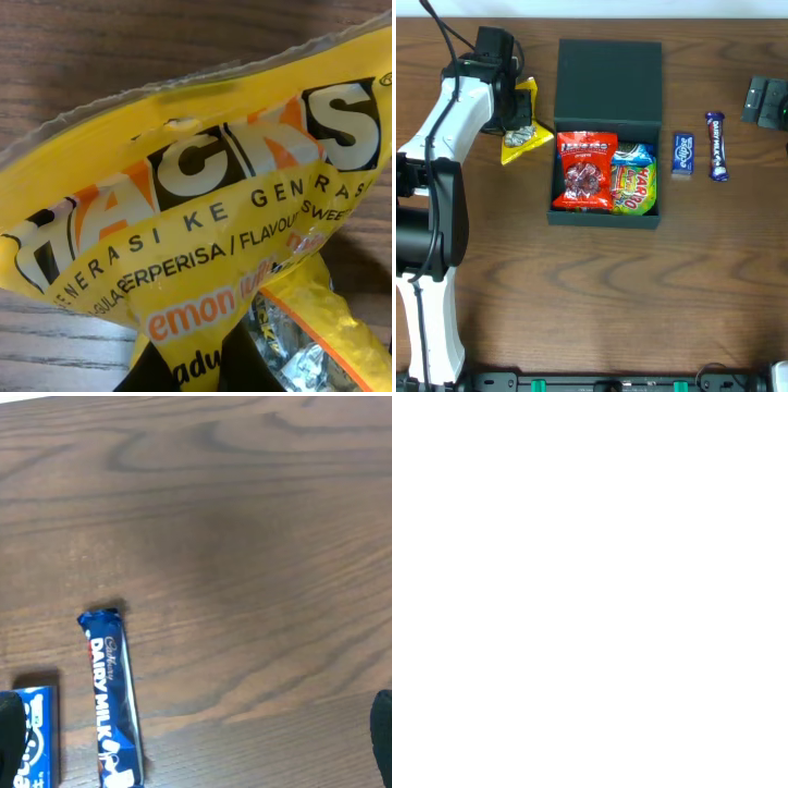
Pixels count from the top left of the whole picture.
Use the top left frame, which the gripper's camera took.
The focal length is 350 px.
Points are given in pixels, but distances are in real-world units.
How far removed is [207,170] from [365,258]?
0.297ft

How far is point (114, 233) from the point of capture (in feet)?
0.238

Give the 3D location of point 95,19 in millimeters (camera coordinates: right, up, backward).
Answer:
(-32, 57, -114)

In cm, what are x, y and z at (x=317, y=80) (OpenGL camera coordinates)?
(2.6, 2.5, -7.5)

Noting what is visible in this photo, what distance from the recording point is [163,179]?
7.4 centimetres

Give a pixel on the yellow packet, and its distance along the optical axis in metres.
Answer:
[207,186], 0.073 metres

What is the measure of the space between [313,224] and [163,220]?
0.118ft

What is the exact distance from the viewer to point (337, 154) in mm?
78

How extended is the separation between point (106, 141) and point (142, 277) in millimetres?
29

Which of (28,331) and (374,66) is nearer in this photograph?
(374,66)

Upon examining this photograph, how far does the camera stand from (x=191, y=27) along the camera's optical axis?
11.6cm

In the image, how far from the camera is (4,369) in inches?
5.18

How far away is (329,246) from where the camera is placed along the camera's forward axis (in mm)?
131

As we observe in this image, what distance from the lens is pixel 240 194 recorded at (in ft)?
0.239

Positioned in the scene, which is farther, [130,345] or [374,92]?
[130,345]

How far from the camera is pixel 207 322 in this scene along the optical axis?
0.228ft
